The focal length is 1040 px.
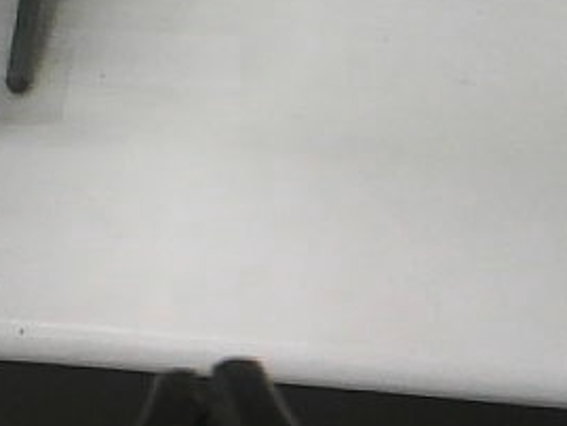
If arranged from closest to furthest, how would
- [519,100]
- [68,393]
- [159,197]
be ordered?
[159,197] → [519,100] → [68,393]

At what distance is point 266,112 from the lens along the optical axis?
44.5 cm

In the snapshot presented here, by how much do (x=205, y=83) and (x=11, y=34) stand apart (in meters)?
0.092

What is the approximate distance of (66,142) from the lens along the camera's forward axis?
0.431 m

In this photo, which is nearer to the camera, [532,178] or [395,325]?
[395,325]

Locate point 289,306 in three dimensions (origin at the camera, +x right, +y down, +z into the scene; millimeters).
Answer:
(2, 36, 401)

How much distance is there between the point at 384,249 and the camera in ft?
1.360

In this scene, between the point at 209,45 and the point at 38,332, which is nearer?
the point at 38,332

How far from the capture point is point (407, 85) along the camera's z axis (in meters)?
0.455

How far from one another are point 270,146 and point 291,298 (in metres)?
0.070

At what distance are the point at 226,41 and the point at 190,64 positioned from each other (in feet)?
0.067

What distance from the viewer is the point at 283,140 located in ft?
1.436

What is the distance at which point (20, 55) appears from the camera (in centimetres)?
44.1

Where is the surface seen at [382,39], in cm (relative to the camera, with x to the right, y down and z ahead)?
(4.4, -7.8, 46.7)

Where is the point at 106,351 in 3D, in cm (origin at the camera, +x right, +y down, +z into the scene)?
(-6.7, 5.2, 39.1)

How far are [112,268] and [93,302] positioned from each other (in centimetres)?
1.6

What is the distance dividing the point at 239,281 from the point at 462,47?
152mm

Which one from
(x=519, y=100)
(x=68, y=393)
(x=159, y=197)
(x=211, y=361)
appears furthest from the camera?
(x=68, y=393)

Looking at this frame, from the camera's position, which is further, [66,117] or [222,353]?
[66,117]

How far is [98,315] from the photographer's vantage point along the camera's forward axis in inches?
15.52

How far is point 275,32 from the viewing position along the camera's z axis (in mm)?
466

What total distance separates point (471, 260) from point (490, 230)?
16 millimetres

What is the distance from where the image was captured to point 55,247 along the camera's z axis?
16.02 inches
